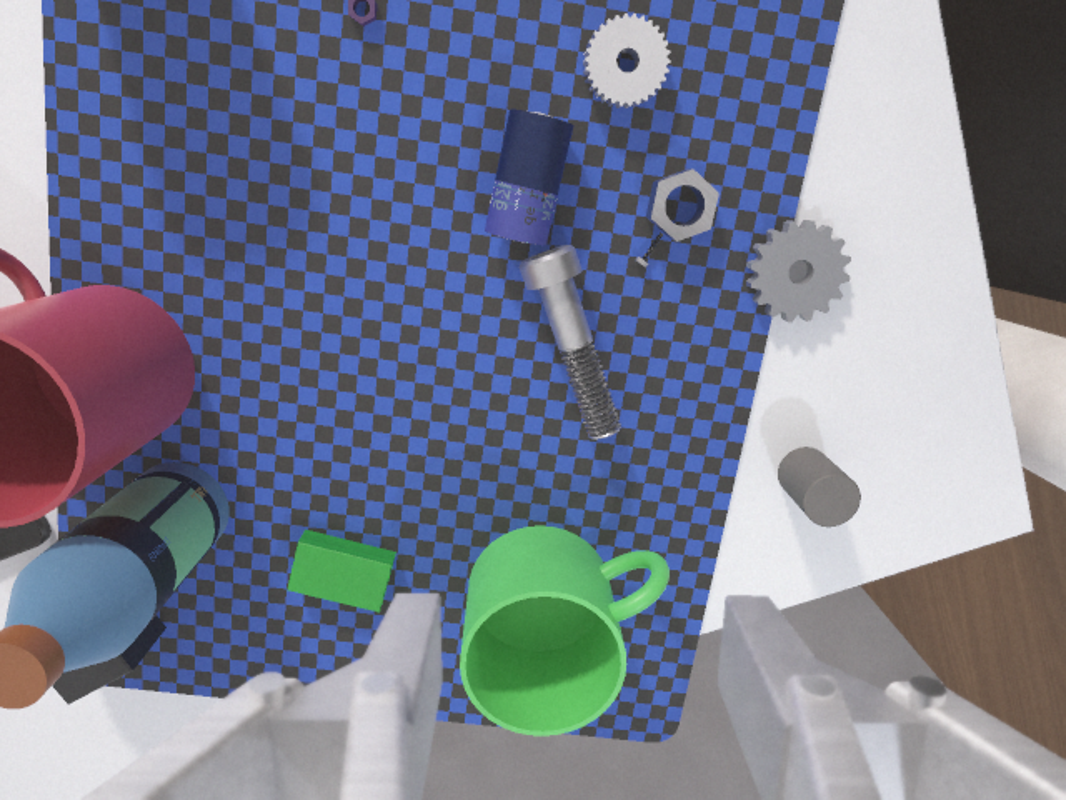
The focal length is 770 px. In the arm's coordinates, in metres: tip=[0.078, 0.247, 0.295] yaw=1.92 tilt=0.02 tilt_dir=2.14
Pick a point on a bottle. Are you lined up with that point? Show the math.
Bottle: at (107, 579)
Spot straight below the gripper: (536, 324)
Error right in the picture ≈ -0.191 m
Error up in the picture ≈ -0.093 m
Picture right, in the arm's axes = (cos(yaw), sin(yaw)) = (cos(1.92), sin(1.92)) = (-0.342, 0.940)
Picture up, in the arm's axes = (-sin(yaw), cos(yaw)) = (-0.940, -0.342)
Move = error right × picture right + error up × picture up = -0.191 × (-0.342, 0.940) + (-0.093) × (-0.940, -0.342) = (0.153, -0.148) m
Target = tip + move = (0.078, 0.247) + (0.153, -0.148) = (0.231, 0.099) m
Distance to move = √(0.153² + (-0.148)²) = 0.213 m
Lined up (within 0.02 m)? 0.213 ≥ 0.02, so no
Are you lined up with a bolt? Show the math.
Bolt: at (573, 335)
Spot straight below the gripper: (536, 324)
Error right in the picture ≈ 0.019 m
Error up in the picture ≈ -0.001 m
Picture right, in the arm's axes = (cos(yaw), sin(yaw)) = (cos(1.92), sin(1.92)) = (-0.342, 0.940)
Picture up, in the arm's axes = (-sin(yaw), cos(yaw)) = (-0.940, -0.342)
Move = error right × picture right + error up × picture up = 0.019 × (-0.342, 0.940) + (-0.001) × (-0.940, -0.342) = (-0.006, 0.018) m
Target = tip + move = (0.078, 0.247) + (-0.006, 0.018) = (0.072, 0.265) m
Distance to move = √((-0.006)² + 0.018²) = 0.019 m
Lined up (within 0.02 m)? 0.019 < 0.02, so yes
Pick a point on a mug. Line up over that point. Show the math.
Mug: at (548, 639)
Spot straight below the gripper: (536, 324)
Error right in the picture ≈ 0.010 m
Error up in the picture ≈ -0.198 m
Picture right, in the arm's axes = (cos(yaw), sin(yaw)) = (cos(1.92), sin(1.92)) = (-0.342, 0.940)
Picture up, in the arm's axes = (-sin(yaw), cos(yaw)) = (-0.940, -0.342)
Move = error right × picture right + error up × picture up = 0.010 × (-0.342, 0.940) + (-0.198) × (-0.940, -0.342) = (0.183, 0.077) m
Target = tip + move = (0.078, 0.247) + (0.183, 0.077) = (0.261, 0.324) m
Distance to move = √(0.183² + 0.077²) = 0.199 m
Lined up already (within 0.02 m)? 0.199 ≥ 0.02, so no
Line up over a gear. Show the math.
Gear: at (643, 55)
Spot straight below the gripper: (536, 324)
Error right in the picture ≈ 0.051 m
Error up in the picture ≈ 0.137 m
Picture right, in the arm's axes = (cos(yaw), sin(yaw)) = (cos(1.92), sin(1.92)) = (-0.342, 0.940)
Picture up, in the arm's axes = (-sin(yaw), cos(yaw)) = (-0.940, -0.342)
Move = error right × picture right + error up × picture up = 0.051 × (-0.342, 0.940) + 0.137 × (-0.940, -0.342) = (-0.146, 0.001) m
Target = tip + move = (0.078, 0.247) + (-0.146, 0.001) = (-0.068, 0.248) m
Distance to move = √((-0.146)² + 0.001²) = 0.146 m
Lined up already (within 0.02 m)? 0.146 ≥ 0.02, so no
